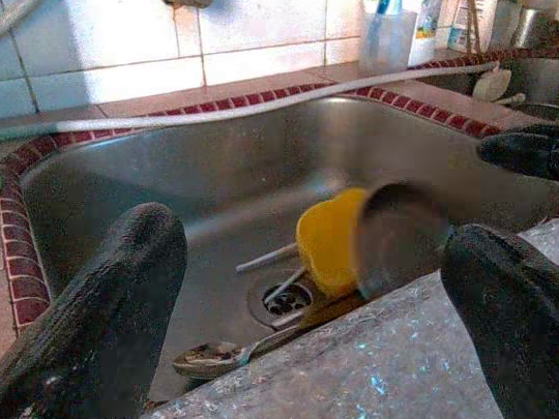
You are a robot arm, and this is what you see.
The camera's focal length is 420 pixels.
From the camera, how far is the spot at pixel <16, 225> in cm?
27
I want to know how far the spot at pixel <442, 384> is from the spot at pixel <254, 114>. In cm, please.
38
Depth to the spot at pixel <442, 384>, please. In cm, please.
15
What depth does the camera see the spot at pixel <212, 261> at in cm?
46
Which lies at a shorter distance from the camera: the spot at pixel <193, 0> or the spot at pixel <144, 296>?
spot at pixel <144, 296>
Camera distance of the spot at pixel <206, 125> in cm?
45
